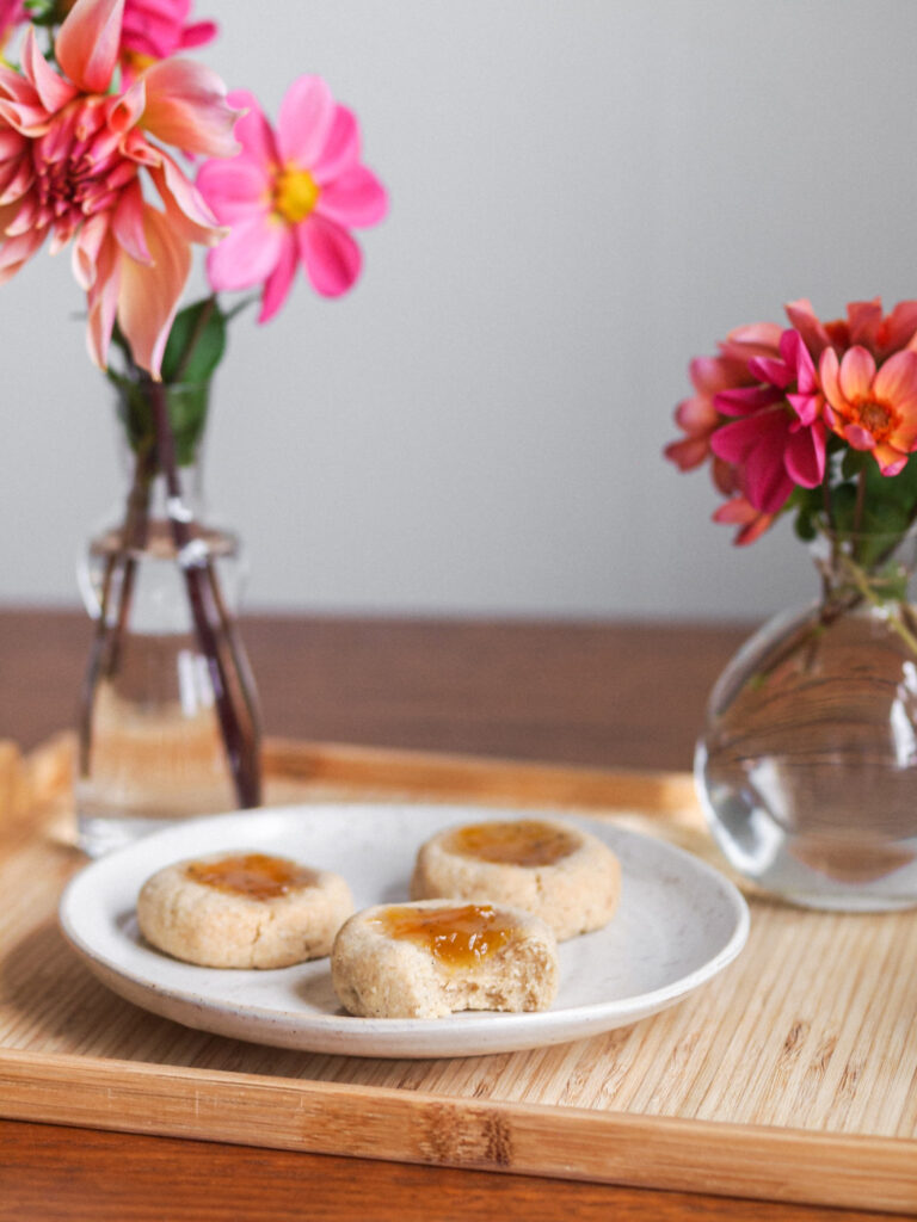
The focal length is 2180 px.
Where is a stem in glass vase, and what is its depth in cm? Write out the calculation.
Pixel: (210, 617)
Edge pixels: (152, 383), (254, 804)
Size in the image = sqrt((254 - 152)**2 + (804 - 383)**2) = 433 px
Actual size ~ 12.7 cm
Distance = focal length * actual size / size in the image = 2180 * 12.7 / 433 = 63.9 cm
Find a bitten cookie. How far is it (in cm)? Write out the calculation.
Pixel: (444, 961)
Edge pixels: (332, 963), (557, 958)
Size in the image = sqrt((557 - 332)**2 + (963 - 958)**2) = 225 px
Actual size ~ 5.2 cm
Distance = focal length * actual size / size in the image = 2180 * 5.2 / 225 = 50.4 cm
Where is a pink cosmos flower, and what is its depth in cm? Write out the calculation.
Pixel: (293, 198)
Edge pixels: (265, 320), (317, 79)
Size in the image = sqrt((317 - 265)**2 + (320 - 79)**2) = 247 px
Actual size ~ 6.9 cm
Distance = focal length * actual size / size in the image = 2180 * 6.9 / 247 = 60.9 cm
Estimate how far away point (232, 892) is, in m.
0.550
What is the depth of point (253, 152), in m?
0.602
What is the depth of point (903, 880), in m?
0.588
